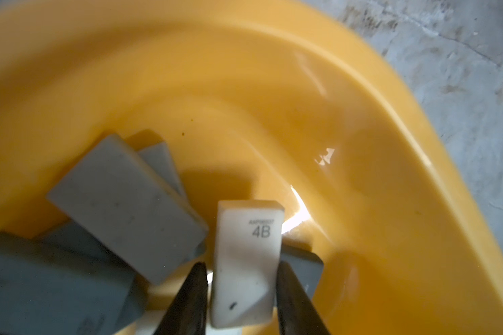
Let me know the depth of the white eraser at (247, 250). Measure in m.
Answer: 0.083 metres
With depth held fixed, what translation aligns the gripper with the white eraser at (247, 250)? Measure in m.
Answer: 0.001 metres to the right, then 0.018 metres up
